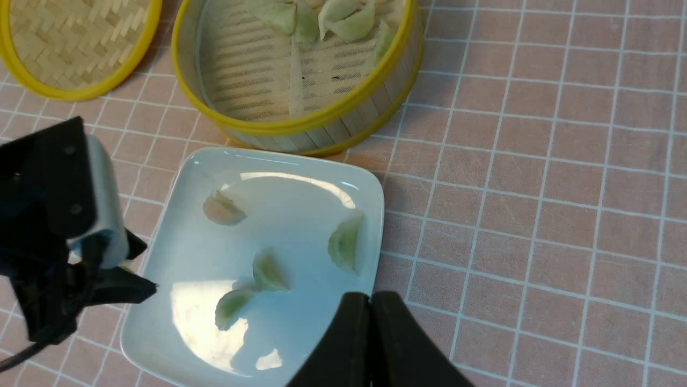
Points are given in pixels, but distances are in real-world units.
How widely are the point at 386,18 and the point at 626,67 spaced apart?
0.235 meters

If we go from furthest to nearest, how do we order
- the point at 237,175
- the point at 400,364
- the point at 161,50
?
the point at 161,50
the point at 237,175
the point at 400,364

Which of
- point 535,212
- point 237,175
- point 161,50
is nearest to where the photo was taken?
point 535,212

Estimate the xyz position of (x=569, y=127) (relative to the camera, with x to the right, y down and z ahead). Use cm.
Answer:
(19.8, -6.8, 44.9)

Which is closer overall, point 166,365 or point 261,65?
point 166,365

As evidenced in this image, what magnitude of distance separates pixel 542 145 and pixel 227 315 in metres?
0.336

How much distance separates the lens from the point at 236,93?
1.733 feet

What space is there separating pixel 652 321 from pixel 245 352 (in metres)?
0.345

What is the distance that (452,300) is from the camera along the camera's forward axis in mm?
425

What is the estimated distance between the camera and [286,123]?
45.3 centimetres

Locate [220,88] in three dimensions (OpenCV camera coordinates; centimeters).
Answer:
(-14.6, -12.4, 53.4)

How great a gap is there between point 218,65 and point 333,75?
0.458 ft

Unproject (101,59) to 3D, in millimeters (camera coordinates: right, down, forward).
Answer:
(-325, -184, 631)

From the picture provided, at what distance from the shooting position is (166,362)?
47.0cm

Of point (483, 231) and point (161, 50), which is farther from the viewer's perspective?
point (161, 50)

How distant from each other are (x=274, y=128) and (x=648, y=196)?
0.332 metres

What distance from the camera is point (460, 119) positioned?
48.0 centimetres

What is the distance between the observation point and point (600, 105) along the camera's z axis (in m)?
0.448

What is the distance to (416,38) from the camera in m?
0.479

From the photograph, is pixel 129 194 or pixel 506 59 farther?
pixel 129 194

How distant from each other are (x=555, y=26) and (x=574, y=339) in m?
0.301

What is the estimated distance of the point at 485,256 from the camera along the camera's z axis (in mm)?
430

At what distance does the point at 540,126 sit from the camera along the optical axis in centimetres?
45.6
